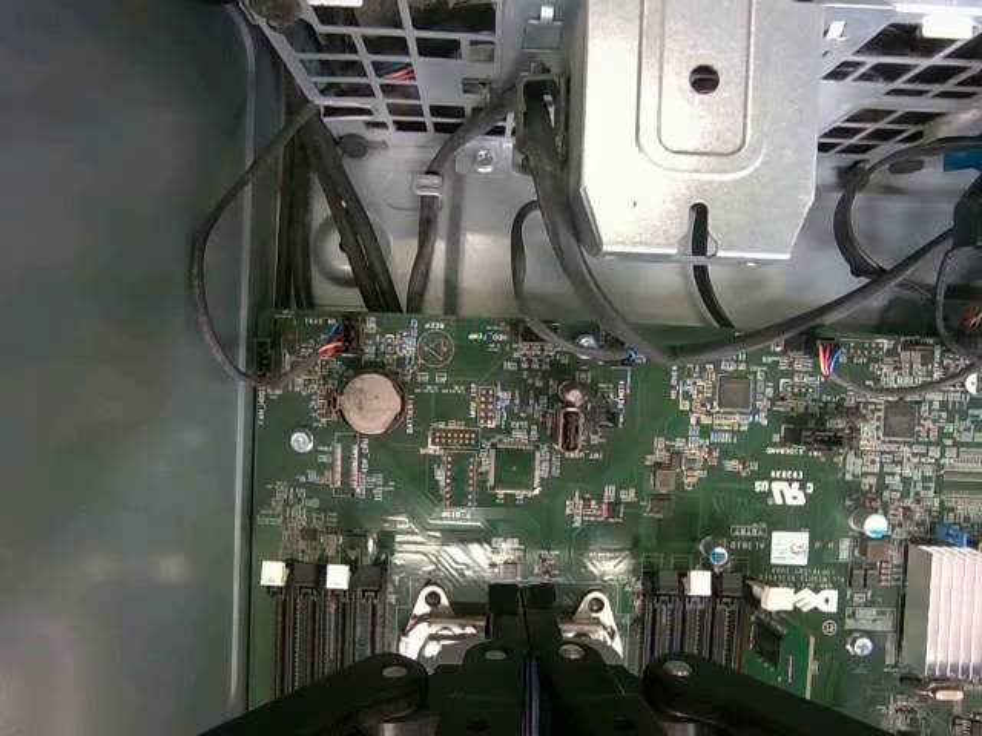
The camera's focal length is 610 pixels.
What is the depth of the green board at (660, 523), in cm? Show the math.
Physical size ≈ 23.4 cm
Edges: (253, 506), (931, 535)
Size in the image = √((931 - 253)² + (535 - 506)²) = 679 px
Distance from the camera = focal length × physical size / size in the image = 610 × 23.4 / 679 = 21.0 cm
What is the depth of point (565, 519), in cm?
20.8
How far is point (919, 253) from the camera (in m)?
0.186
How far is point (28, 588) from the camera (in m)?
0.103
